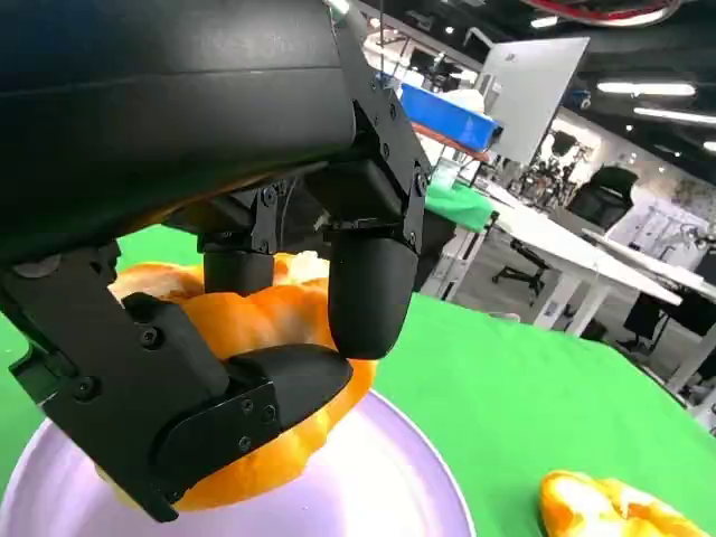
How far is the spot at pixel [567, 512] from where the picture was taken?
Approximately 24.1 cm.
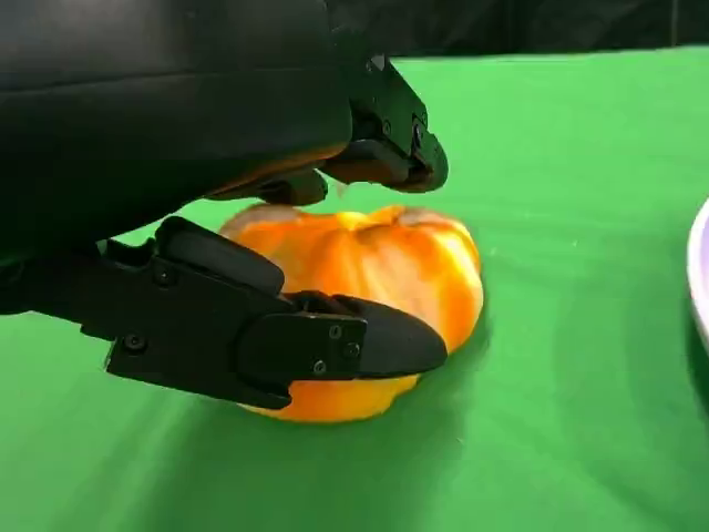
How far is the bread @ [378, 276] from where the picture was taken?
Approximately 13.1 cm.
